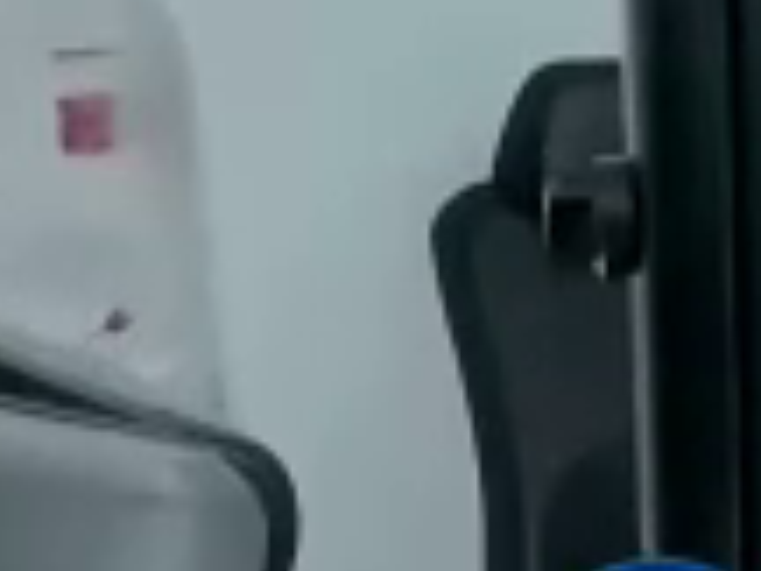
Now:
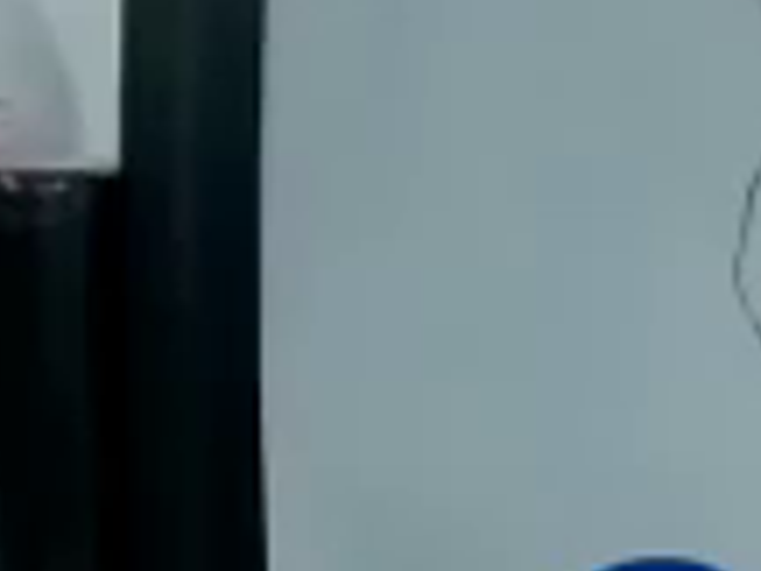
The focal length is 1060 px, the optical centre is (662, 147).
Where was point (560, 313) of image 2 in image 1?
out of view
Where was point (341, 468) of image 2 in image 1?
out of view
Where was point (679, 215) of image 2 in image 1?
out of view
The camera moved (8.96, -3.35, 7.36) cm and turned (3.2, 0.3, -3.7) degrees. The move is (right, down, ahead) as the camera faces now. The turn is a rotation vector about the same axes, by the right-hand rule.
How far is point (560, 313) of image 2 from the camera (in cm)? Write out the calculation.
Match in image 1: out of view, so can't triangulate
Depth by eye ~ 15.0 cm
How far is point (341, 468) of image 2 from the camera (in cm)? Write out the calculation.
Match in image 1: out of view, so can't triangulate
Depth by eye ~ 14.7 cm
